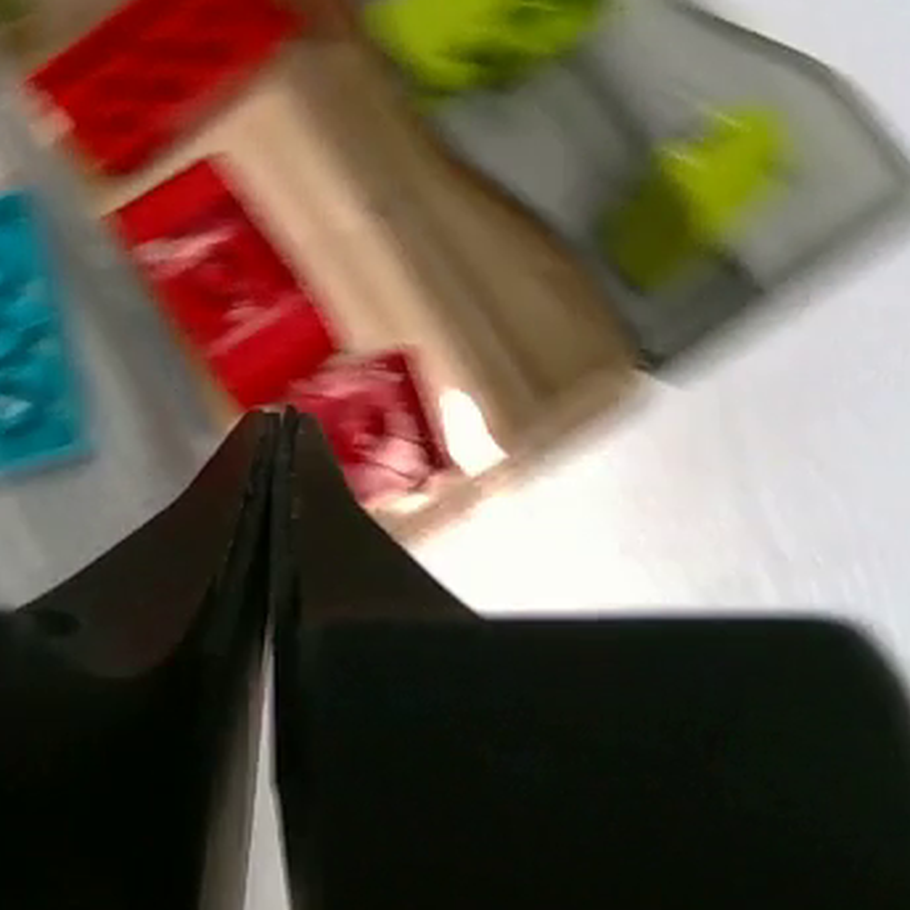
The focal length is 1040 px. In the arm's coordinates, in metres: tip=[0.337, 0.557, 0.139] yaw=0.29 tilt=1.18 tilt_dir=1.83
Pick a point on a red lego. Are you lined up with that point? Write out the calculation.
Red lego: pixel (167, 56)
Spot straight below the gripper: (262, 519)
Gap right in the image ≈ -0.028 m
Gap up in the image ≈ 0.112 m
Image right, in the arm's axes = (cos(yaw), sin(yaw)) = (cos(0.29), sin(0.29)) = (0.958, 0.286)
Image up, in the arm's axes = (-sin(yaw), cos(yaw)) = (-0.286, 0.958)
Move = gap right * image right + gap up * image up = -0.028 * (0.958, 0.286) + 0.112 * (-0.286, 0.958) = (-0.059, 0.099) m
Target = tip + move = (0.337, 0.557) + (-0.059, 0.099) = (0.278, 0.656) m
Length of the move = sqrt((-0.059)^2 + 0.099^2) = 0.115 m
Lined up (within 0.02 m)? 0.115 >= 0.02, so no
